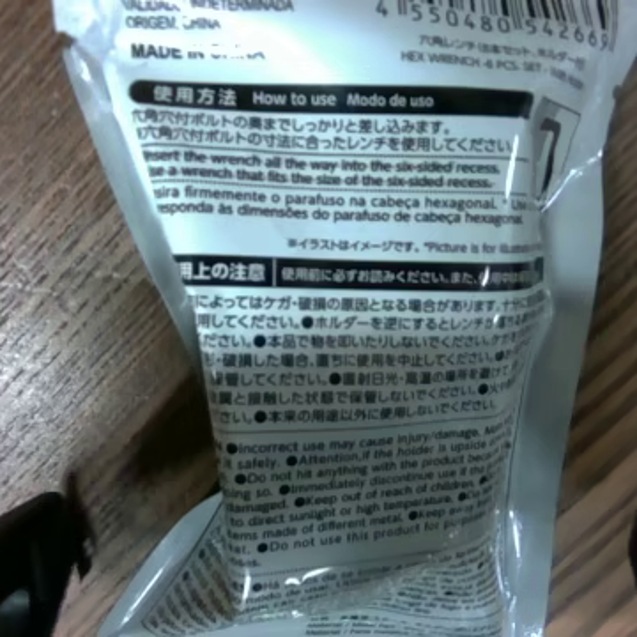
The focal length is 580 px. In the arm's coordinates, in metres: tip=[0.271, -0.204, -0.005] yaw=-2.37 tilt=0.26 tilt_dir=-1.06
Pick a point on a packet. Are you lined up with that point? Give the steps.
Packet: pixel (347, 142)
Where the gripper would land: (349, 523)
Gap right in the image ≈ -0.002 m
Gap up in the image ≈ 0.060 m
Image right, in the arm's axes = (cos(yaw), sin(yaw)) = (cos(-2.37), sin(-2.37)) = (-0.717, -0.697)
Image up, in the arm's axes = (-sin(yaw), cos(yaw)) = (0.697, -0.717)
Move = gap right * image right + gap up * image up = -0.002 * (-0.717, -0.697) + 0.060 * (0.697, -0.717) = (0.043, -0.042) m
New position = tip + move = (0.271, -0.204) + (0.043, -0.042) = (0.314, -0.246) m
Distance to move = sqrt(0.043^2 + (-0.042)^2) = 0.060 m
Lined up (within 0.02 m)? 0.060 >= 0.02, so no
